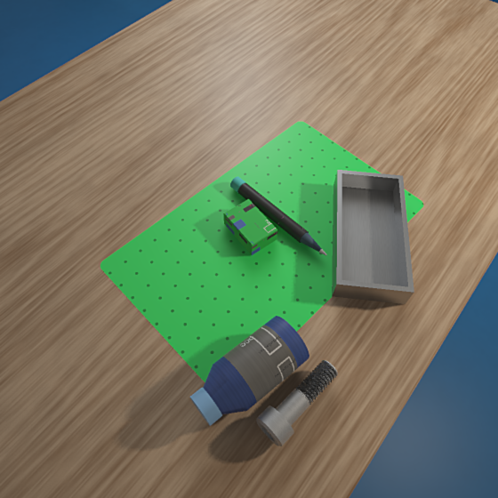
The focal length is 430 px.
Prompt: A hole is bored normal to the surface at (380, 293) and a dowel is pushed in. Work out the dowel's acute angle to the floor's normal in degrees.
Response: 90

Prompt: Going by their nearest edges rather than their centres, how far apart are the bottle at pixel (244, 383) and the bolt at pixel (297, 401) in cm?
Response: 1

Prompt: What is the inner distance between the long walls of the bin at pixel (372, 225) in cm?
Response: 7

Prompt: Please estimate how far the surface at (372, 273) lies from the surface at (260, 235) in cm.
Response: 13

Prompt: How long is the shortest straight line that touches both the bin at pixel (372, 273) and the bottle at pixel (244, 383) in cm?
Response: 7

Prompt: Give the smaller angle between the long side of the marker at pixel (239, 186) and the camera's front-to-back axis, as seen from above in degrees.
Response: 46

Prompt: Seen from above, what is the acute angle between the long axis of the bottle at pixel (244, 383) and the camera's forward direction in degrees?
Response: 50

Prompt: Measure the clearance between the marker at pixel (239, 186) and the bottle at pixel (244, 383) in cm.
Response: 10

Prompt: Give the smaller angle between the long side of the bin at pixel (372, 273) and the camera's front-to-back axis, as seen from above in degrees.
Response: 6

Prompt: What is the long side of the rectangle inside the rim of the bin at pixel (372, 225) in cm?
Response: 14

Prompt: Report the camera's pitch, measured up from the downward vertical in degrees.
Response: 32

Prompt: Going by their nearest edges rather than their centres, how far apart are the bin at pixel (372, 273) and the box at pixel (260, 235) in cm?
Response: 6

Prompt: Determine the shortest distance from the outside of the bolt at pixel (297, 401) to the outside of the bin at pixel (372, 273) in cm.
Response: 8

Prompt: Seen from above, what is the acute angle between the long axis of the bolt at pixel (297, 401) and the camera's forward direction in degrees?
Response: 45

